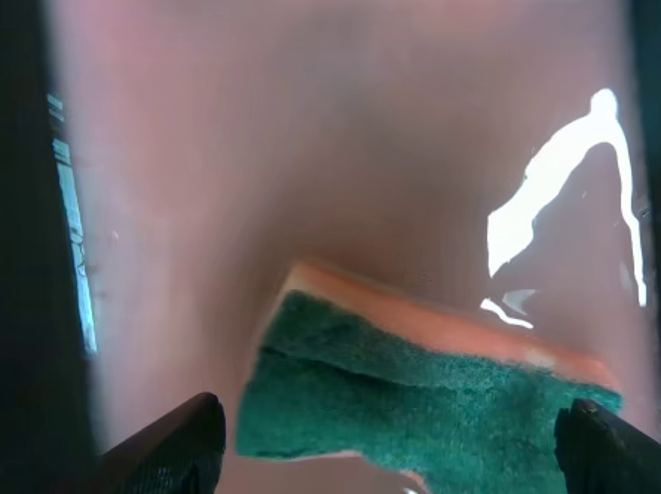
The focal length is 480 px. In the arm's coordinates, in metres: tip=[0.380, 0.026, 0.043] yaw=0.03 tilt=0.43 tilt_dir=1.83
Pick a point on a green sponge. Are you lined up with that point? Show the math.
Green sponge: at (430, 404)
Spot straight below the gripper: (401, 380)
Offset right in the picture ≈ 0.008 m
Offset up in the picture ≈ -0.006 m
Picture right, in the arm's axes = (cos(yaw), sin(yaw)) = (cos(0.03), sin(0.03)) = (1.000, 0.030)
Picture up, in the arm's axes = (-sin(yaw), cos(yaw)) = (-0.030, 1.000)
Move = offset right × picture right + offset up × picture up = 0.008 × (1.000, 0.030) + (-0.006) × (-0.030, 1.000) = (0.008, -0.006) m
Goal = tip + move = (0.380, 0.026) + (0.008, -0.006) = (0.388, 0.020) m
Length of the move = √(0.008² + (-0.006)²) = 0.010 m
Lined up (within 0.02 m)? 0.010 < 0.02, so yes
